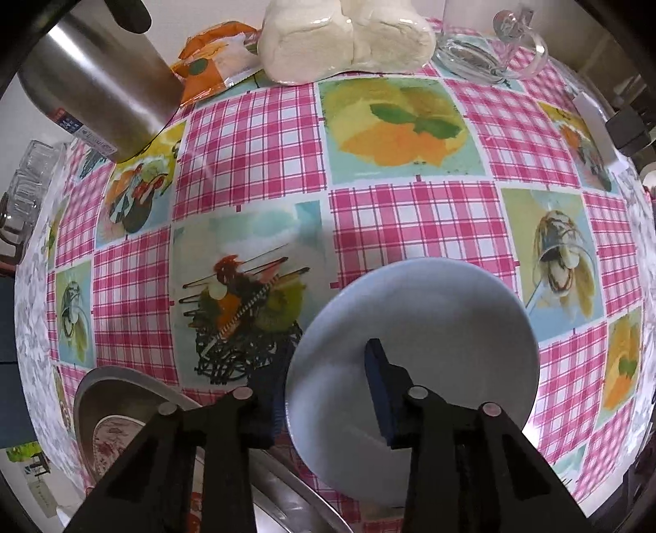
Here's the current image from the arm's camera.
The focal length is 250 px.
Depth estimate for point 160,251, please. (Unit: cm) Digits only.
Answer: 16.5
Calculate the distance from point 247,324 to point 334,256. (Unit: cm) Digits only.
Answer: 6.9
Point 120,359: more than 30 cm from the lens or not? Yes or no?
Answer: No
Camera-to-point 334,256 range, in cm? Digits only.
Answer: 15.0
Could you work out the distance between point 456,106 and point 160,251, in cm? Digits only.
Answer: 26.9
